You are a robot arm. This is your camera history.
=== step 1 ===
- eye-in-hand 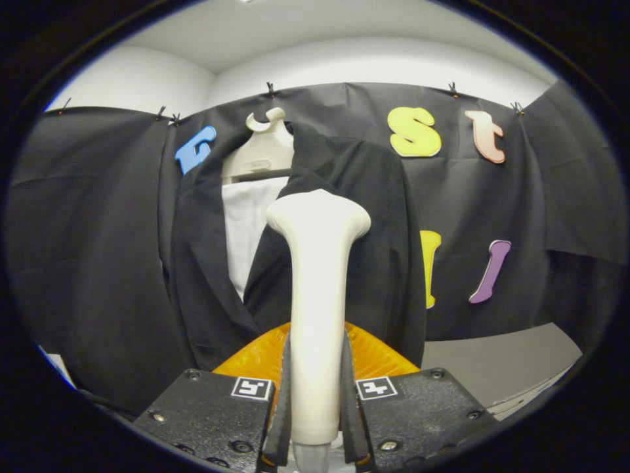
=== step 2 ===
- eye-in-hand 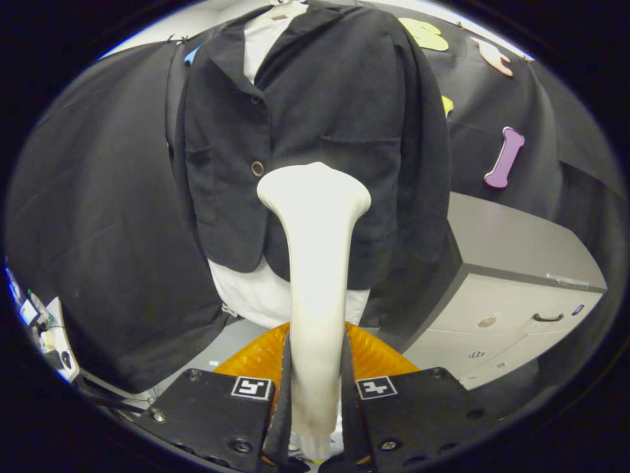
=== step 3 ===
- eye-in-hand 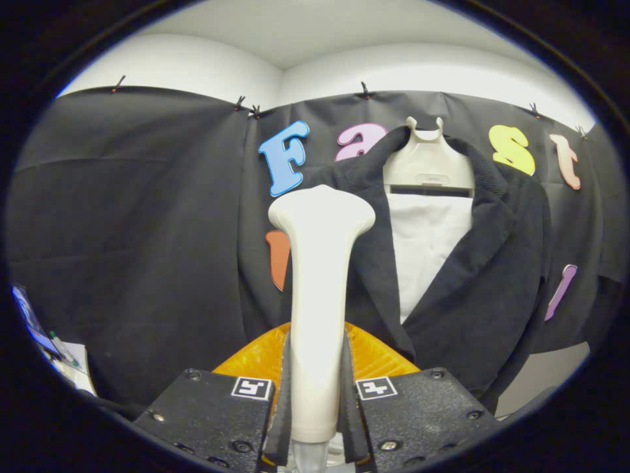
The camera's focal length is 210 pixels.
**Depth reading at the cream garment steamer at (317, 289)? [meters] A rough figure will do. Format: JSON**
{"estimate_m": 0.12}

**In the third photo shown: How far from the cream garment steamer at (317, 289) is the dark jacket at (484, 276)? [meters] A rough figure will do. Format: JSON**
{"estimate_m": 0.22}

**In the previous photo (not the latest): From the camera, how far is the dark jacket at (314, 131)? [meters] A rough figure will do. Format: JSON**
{"estimate_m": 0.24}

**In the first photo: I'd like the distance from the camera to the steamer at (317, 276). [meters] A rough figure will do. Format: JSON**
{"estimate_m": 0.13}

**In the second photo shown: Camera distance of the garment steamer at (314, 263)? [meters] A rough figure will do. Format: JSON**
{"estimate_m": 0.13}

